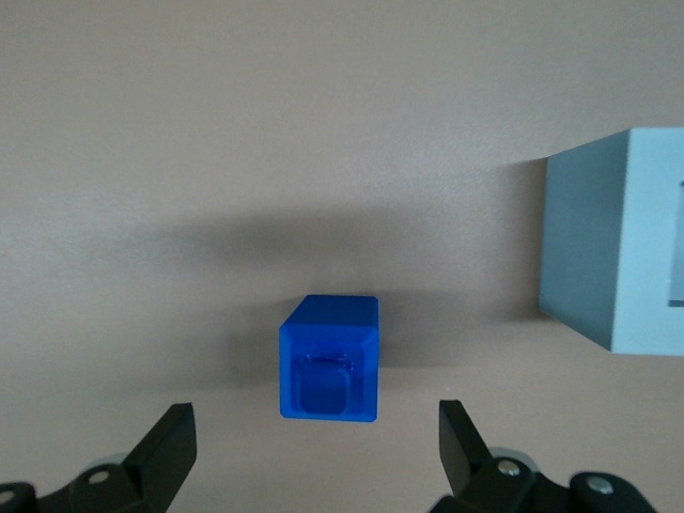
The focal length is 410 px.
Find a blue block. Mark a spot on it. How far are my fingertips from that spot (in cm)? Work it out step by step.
Where the fingertips would meet: pixel (321, 398), depth ~ 15.5 cm
Blue block: pixel (611, 283), depth ~ 16.8 cm
Forward = object depth - fingertip depth = 16.8 - 15.5 = 1.3 cm
Right of the fingertips ~ 11.9 cm
Down from the fingertips ~ -4.2 cm
Straight-line distance = sqrt(forward**2 + right**2 + down**2) = sqrt(1.3**2 + 11.9**2 + (-4.2)**2) = 12.7 cm
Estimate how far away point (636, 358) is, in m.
0.25
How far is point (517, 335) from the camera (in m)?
0.25
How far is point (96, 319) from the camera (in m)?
0.27
